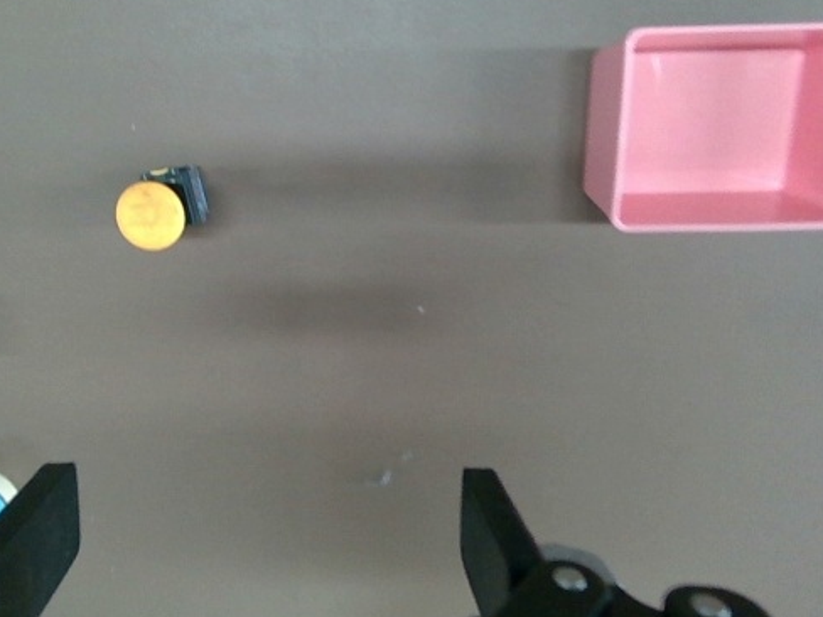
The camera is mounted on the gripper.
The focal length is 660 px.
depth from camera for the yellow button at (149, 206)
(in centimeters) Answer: The yellow button at (149, 206) sits about 36.0 centimeters away.
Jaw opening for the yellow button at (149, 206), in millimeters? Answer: roughly 37 millimeters
